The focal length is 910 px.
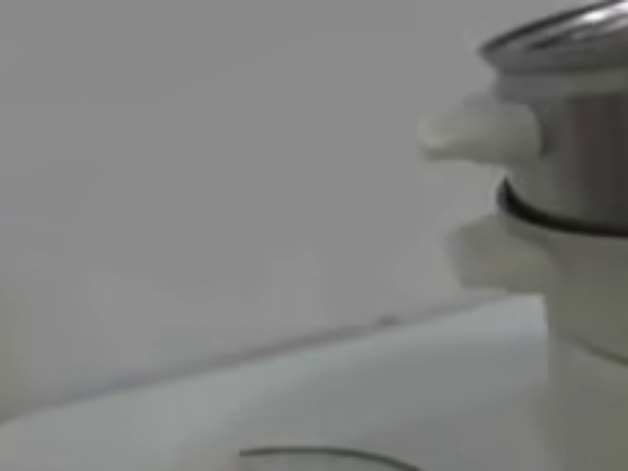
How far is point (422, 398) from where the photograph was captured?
619 millimetres

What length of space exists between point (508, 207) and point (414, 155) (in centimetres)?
30.2

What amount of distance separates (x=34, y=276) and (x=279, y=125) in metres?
0.235

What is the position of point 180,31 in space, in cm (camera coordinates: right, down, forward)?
(-10.4, -15.4, 69.5)

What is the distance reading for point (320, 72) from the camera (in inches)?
28.04

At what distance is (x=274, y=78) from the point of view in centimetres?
71.0

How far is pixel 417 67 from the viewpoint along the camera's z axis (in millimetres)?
718

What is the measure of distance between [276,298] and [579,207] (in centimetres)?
39.5

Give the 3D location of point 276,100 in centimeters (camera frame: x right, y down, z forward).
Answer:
(-3.2, -10.3, 71.4)

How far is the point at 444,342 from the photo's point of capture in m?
0.703

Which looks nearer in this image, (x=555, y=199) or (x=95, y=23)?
(x=555, y=199)

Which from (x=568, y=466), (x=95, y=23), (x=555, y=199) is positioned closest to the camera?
(x=555, y=199)

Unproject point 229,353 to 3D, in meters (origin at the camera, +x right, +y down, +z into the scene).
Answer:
(-0.072, 0.100, 0.756)

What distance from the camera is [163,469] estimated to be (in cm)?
58.2

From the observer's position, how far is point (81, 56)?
0.692m

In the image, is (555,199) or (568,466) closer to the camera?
(555,199)

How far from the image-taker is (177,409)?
26.82 inches

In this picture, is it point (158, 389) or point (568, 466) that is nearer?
point (568, 466)

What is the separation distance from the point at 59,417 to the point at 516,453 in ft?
1.245

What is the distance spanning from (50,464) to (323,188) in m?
0.300

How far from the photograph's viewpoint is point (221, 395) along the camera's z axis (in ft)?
2.257

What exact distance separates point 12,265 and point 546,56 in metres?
0.496

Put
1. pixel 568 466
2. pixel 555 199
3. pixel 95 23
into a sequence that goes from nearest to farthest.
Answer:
pixel 555 199 < pixel 568 466 < pixel 95 23
